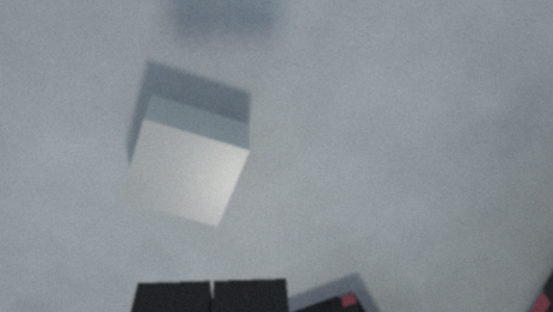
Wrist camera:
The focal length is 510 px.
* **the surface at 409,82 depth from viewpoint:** 15 centimetres
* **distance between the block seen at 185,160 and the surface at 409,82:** 7 centimetres
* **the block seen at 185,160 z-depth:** 14 centimetres
